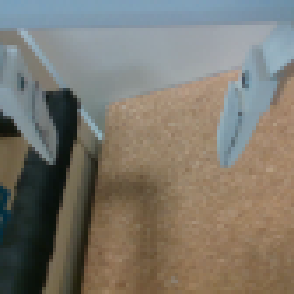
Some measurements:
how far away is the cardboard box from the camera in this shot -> 371 millimetres
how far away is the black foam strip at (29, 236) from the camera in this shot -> 216 millimetres
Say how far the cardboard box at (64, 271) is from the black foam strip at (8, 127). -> 156 millimetres
